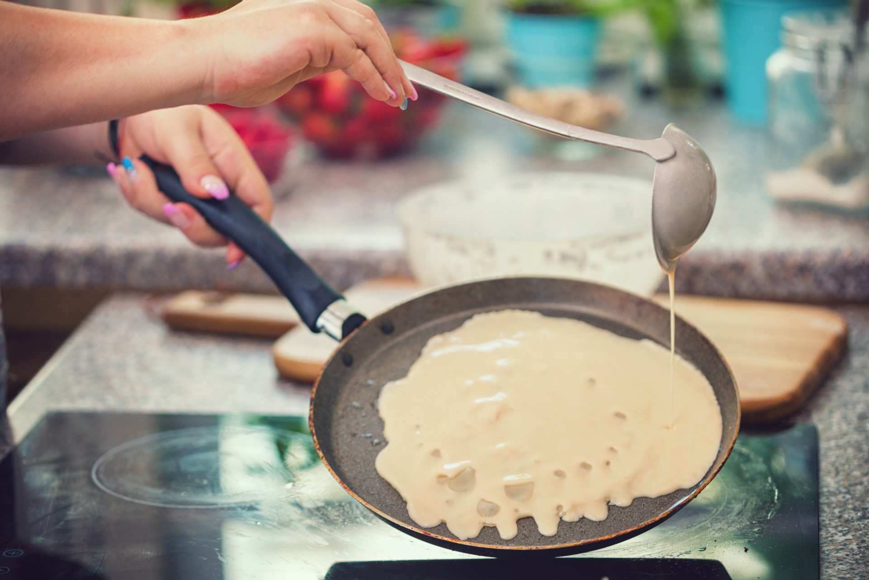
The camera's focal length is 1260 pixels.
Input: Depth of the wooden cutting board at x=732, y=325 from the viewer? Give it in cm. Answer in a sentence.
Output: Looking through the camera, the wooden cutting board at x=732, y=325 is about 99.5 cm away.
Input: Between the two, the wooden cutting board at x=732, y=325 and the white mixing bowl at x=533, y=229, which is the larger? Answer in a sentence.
Output: Looking at the wooden cutting board at x=732, y=325 and the white mixing bowl at x=533, y=229, the one that is larger in reality is the wooden cutting board.
Input: If you measured the bowl of red fruit at x=369, y=116 with a tape, what would you get along its longest side? Give it in cm. Answer in a sentence.
Output: In the real world, the longest dimension of the bowl of red fruit at x=369, y=116 is about 18.0 cm.
Input: Tell me which of the crepe pan and the white mixing bowl at x=533, y=229 is more distant from the lens. Answer in a sentence.
Output: Of the crepe pan and the white mixing bowl at x=533, y=229, the one farther from the camera is the white mixing bowl.
Input: Quick check: width of the metal ladle? Give it in cm. Answer in a sentence.
Output: The physical width of the metal ladle comes out to 7.8 cm.
Input: Next: the bowl of red fruit at x=369, y=116 or the metal ladle, which is closer to the camera? Answer in a sentence.
Output: In the depth comparison of the bowl of red fruit at x=369, y=116 and the metal ladle, the closer one is the metal ladle.
